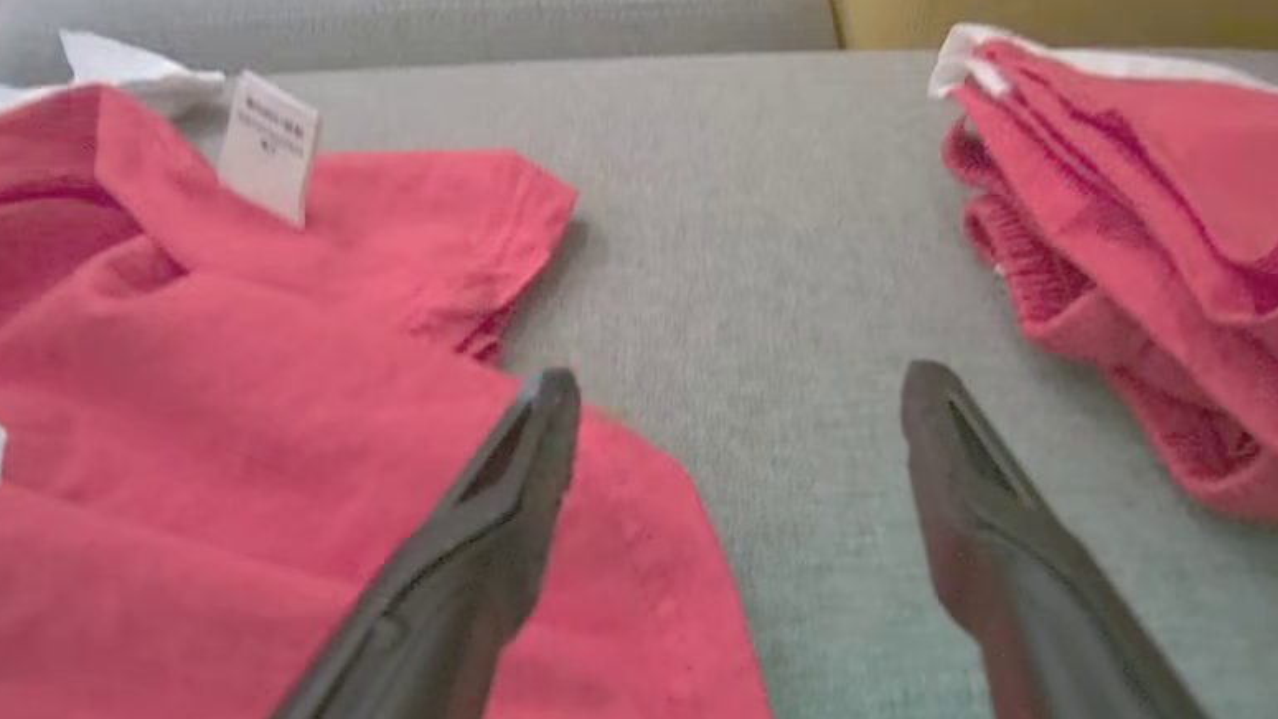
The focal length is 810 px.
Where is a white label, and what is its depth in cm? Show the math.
Position in the image: (269, 147)
Edges: (258, 203), (282, 90)
Apparent size = sqrt((282 - 258)^2 + (203 - 90)^2) = 116 px
Real size: about 3.0 cm
Distance = focal length * real size / apparent size = 810 * 3.0 / 116 = 20.9 cm
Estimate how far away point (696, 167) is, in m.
0.270
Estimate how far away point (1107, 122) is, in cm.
19.9
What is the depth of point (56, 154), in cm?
22.3
